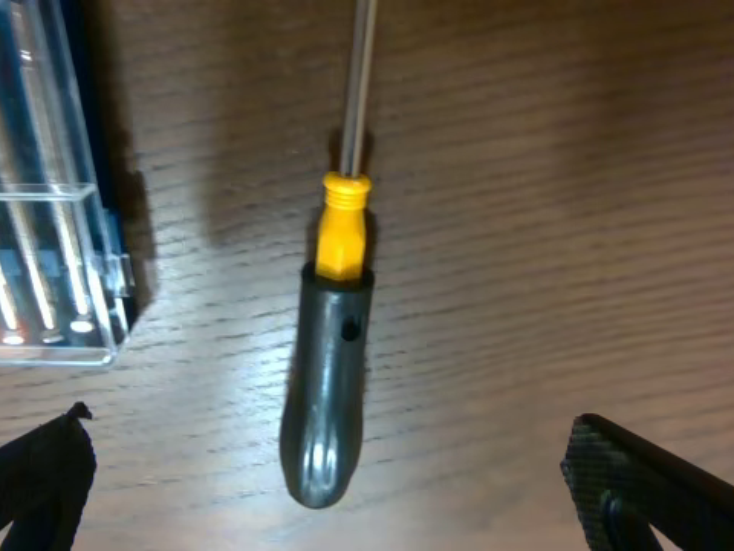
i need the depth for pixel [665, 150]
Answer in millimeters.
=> The estimated depth of pixel [665, 150] from the camera is 121 mm.
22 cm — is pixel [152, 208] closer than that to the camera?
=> Yes.
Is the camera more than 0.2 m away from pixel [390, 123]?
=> No.
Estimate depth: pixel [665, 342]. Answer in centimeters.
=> In this image, the depth of pixel [665, 342] is roughly 14.8 cm.
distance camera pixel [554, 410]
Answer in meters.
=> Pixel [554, 410] has a depth from the camera of 0.157 m.
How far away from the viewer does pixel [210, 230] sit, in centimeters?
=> Relative to the camera, pixel [210, 230] sits at a depth of 12.2 cm.
